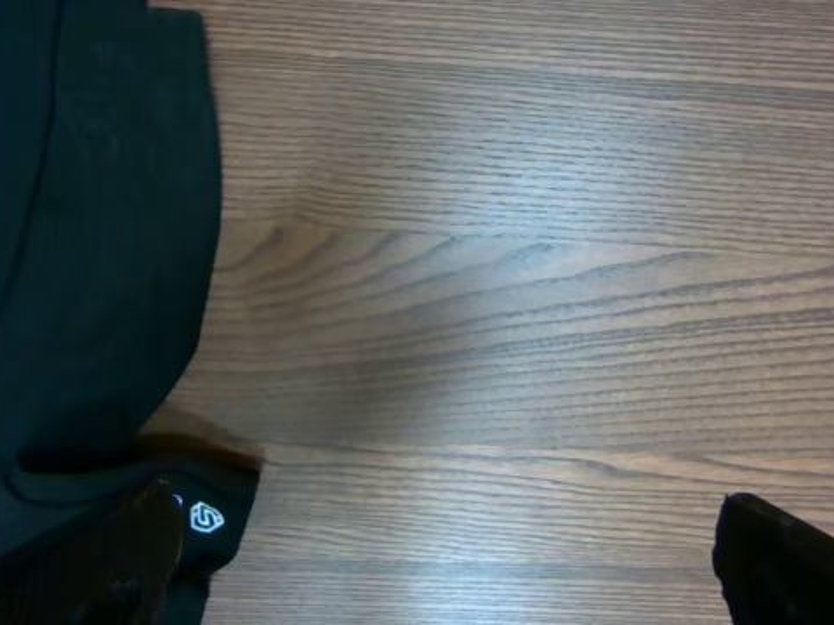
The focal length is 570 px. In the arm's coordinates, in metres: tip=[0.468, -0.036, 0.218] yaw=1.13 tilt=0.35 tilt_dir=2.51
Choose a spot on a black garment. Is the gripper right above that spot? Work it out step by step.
Black garment: at (58, 193)
Going straight down, the gripper lands at: (422, 329)
Offset right in the image ~ -0.187 m
Offset up in the image ~ 0.071 m
Image right, in the arm's axes = (cos(yaw), sin(yaw)) = (cos(1.13), sin(1.13)) = (0.427, 0.904)
Image up, in the arm's axes = (-sin(yaw), cos(yaw)) = (-0.904, 0.427)
Move = offset right * image right + offset up * image up = -0.187 * (0.427, 0.904) + 0.071 * (-0.904, 0.427) = (-0.144, -0.139) m
New position = tip + move = (0.468, -0.036) + (-0.144, -0.139) = (0.324, -0.175) m
Length of the move = sqrt((-0.144)**2 + (-0.139)**2) = 0.200 m
Lined up (within 0.02 m)? 0.200 >= 0.02, so no
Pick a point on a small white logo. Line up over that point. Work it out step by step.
Small white logo: at (209, 519)
Going straight down, the gripper lands at: (422, 329)
Offset right in the image ~ -0.117 m
Offset up in the image ~ -0.105 m
Image right, in the arm's axes = (cos(yaw), sin(yaw)) = (cos(1.13), sin(1.13)) = (0.427, 0.904)
Image up, in the arm's axes = (-sin(yaw), cos(yaw)) = (-0.904, 0.427)
Move = offset right * image right + offset up * image up = -0.117 * (0.427, 0.904) + (-0.105) * (-0.904, 0.427) = (0.045, -0.151) m
New position = tip + move = (0.468, -0.036) + (0.045, -0.151) = (0.513, -0.187) m
Length of the move = sqrt(0.045**2 + (-0.151)**2) = 0.158 m
Lined up before moving (within 0.02 m)? 0.158 >= 0.02, so no
